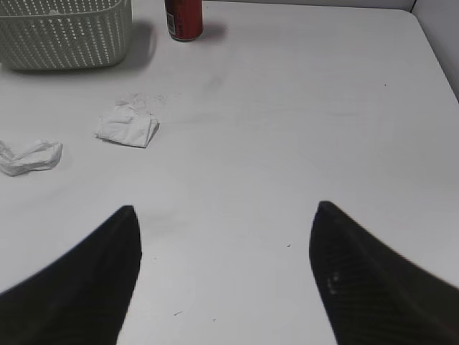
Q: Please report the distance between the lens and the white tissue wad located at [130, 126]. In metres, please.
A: 0.424 metres
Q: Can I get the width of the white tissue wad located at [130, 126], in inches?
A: 2.7 inches
